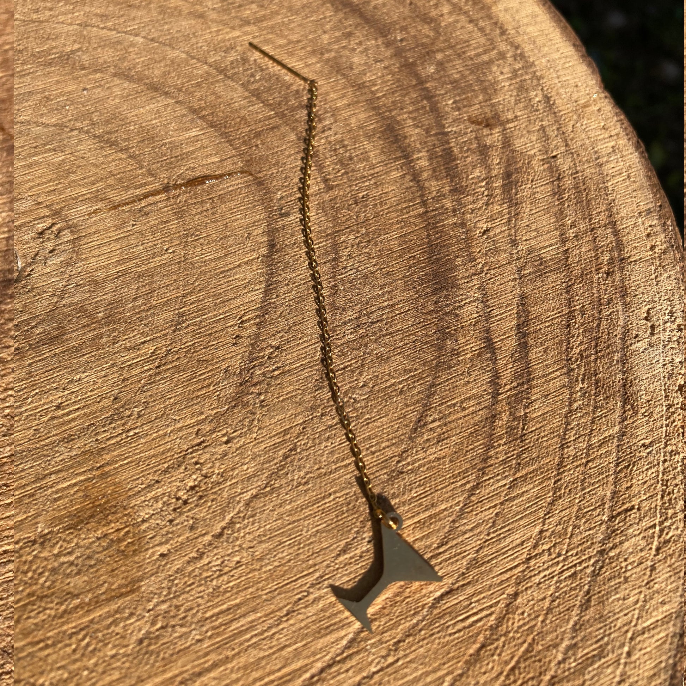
The point at column 209, row 40 and the gold pendant at column 392, row 569 differ in depth, and the closer of them is the gold pendant at column 392, row 569.
Of the point at column 118, row 466 and the point at column 177, row 83, the one in front from the camera's view is the point at column 118, row 466.
The segment joining the gold ear wire post at column 280, row 63 and the gold pendant at column 392, row 569 has a length of 87 millimetres.
The camera sees the gold ear wire post at a depth of 168 millimetres.
The point at column 656, row 311 has a depth from the camera of 149 millimetres.
